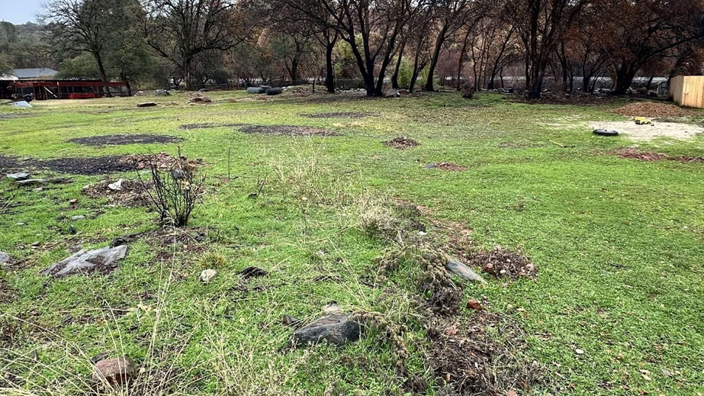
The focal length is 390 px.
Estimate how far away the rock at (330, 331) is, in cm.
196.7
